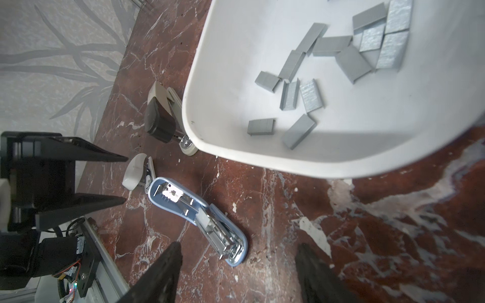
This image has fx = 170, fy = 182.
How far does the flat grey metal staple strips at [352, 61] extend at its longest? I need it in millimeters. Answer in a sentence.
End to end, the flat grey metal staple strips at [352, 61] spans about 26 mm.
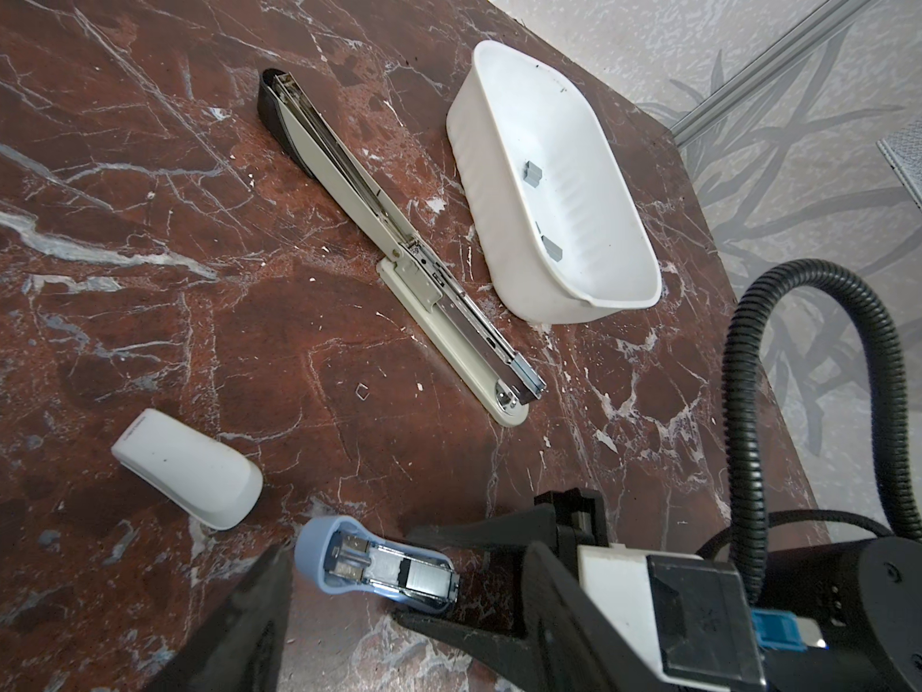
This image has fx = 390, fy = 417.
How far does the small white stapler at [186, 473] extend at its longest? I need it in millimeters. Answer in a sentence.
End to end, the small white stapler at [186, 473] spans about 60 mm.
